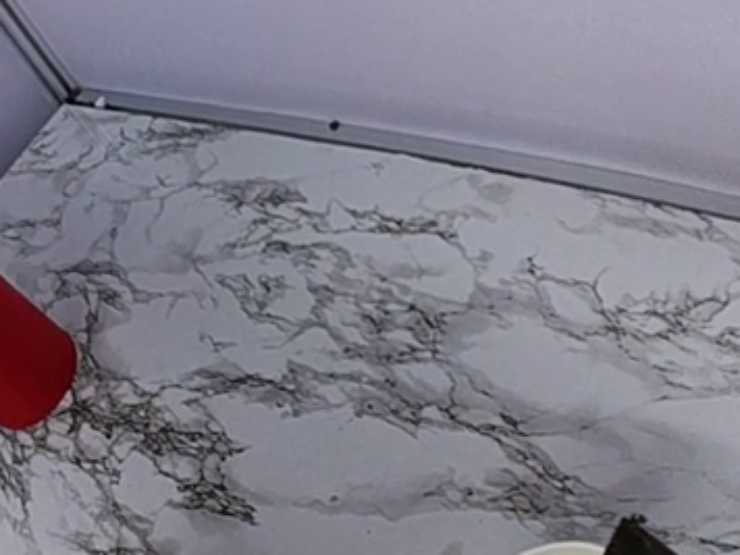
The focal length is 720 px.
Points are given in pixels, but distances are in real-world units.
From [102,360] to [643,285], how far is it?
432 millimetres

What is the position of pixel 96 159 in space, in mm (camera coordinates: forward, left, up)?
(750, 303, 130)

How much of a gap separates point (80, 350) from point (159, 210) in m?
0.158

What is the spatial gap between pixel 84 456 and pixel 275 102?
38.8cm

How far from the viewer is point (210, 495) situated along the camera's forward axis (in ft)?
1.566

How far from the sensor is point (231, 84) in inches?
28.06

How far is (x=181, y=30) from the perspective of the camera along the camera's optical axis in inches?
26.42

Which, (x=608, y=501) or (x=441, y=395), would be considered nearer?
(x=608, y=501)

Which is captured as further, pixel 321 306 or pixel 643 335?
pixel 321 306

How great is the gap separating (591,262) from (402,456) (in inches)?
7.40

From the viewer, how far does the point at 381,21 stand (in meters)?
0.540

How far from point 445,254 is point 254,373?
168 millimetres

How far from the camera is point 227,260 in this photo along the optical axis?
60.0 centimetres

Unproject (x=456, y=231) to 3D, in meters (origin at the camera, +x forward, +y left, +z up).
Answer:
(0.547, -0.066, 0.034)

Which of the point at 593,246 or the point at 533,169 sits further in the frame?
the point at 533,169

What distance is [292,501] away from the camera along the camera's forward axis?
0.460m

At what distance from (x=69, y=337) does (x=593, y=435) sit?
43.6cm

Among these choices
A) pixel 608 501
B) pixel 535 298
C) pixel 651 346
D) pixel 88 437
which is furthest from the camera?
pixel 88 437

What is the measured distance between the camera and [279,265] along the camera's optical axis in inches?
22.88

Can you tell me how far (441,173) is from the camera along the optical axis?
1.918ft

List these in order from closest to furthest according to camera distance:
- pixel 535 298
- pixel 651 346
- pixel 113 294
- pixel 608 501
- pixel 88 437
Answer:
pixel 608 501 < pixel 651 346 < pixel 535 298 < pixel 88 437 < pixel 113 294

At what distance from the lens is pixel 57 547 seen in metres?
0.484

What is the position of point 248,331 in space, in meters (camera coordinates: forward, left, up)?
(0.551, 0.094, -0.042)
